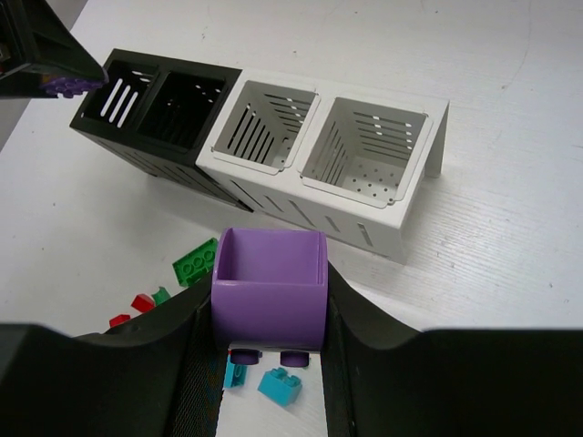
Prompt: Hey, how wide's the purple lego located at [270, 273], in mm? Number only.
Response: 33

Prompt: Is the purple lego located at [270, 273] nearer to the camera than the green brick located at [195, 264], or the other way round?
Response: purple lego

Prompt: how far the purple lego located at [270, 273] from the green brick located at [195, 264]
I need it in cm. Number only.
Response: 33.8

